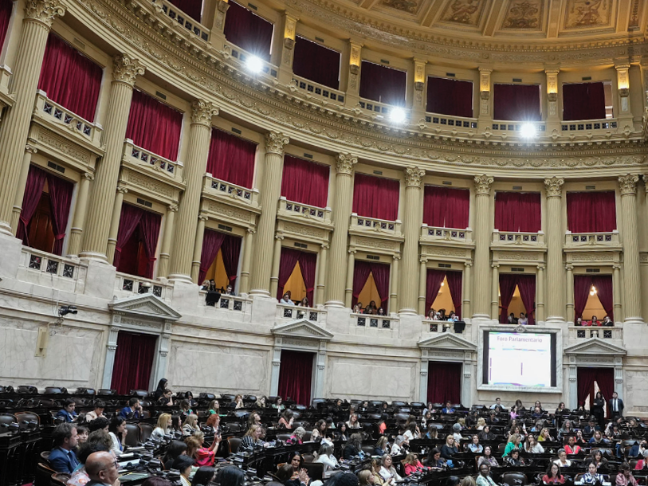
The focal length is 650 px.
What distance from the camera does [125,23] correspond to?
20.7 m

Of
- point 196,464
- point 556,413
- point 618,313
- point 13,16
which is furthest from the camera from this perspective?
point 618,313

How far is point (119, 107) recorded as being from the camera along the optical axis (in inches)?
817

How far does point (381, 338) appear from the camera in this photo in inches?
991

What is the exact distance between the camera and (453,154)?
27.6 meters

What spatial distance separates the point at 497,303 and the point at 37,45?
18695 millimetres

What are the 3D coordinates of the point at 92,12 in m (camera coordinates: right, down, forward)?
(-6.62, -6.71, 19.66)

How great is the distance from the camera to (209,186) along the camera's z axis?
23.2 metres

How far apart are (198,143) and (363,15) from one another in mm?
9759

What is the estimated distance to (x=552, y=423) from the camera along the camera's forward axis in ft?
64.4

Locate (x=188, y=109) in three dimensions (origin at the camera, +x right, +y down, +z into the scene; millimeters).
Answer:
(-4641, -4669, 23302)

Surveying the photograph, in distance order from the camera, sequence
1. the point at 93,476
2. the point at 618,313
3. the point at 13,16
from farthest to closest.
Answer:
the point at 618,313, the point at 13,16, the point at 93,476

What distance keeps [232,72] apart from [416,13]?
9.38 m

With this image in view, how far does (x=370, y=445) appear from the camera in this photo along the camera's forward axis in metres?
14.7

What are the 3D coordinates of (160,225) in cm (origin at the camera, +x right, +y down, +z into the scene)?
(-529, -60, 2219)

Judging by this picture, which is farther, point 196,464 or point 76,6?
point 76,6

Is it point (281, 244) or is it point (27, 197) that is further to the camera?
point (281, 244)

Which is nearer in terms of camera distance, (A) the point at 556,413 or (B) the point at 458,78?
(A) the point at 556,413

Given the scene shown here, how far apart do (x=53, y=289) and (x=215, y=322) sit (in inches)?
222

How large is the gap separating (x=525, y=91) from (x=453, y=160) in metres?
4.90

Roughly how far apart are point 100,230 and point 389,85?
1405 cm

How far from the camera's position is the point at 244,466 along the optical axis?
1047cm

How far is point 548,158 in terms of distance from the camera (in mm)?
27131
